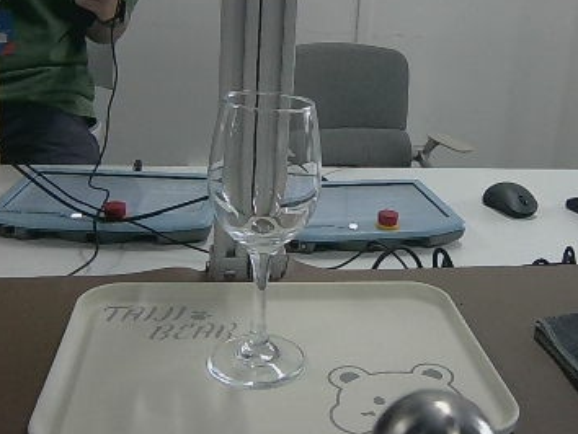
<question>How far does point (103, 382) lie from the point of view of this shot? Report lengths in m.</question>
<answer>Approximately 0.545 meters.</answer>
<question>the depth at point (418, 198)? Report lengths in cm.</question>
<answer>The depth is 120.9 centimeters.</answer>
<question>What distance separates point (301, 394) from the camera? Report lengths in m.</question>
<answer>About 0.537 meters.</answer>
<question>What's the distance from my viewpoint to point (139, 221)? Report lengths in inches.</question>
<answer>Its depth is about 41.8 inches.</answer>
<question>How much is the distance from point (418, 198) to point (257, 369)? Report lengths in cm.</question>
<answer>Approximately 70.4 centimeters.</answer>
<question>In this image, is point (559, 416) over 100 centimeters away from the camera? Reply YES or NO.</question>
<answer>NO</answer>
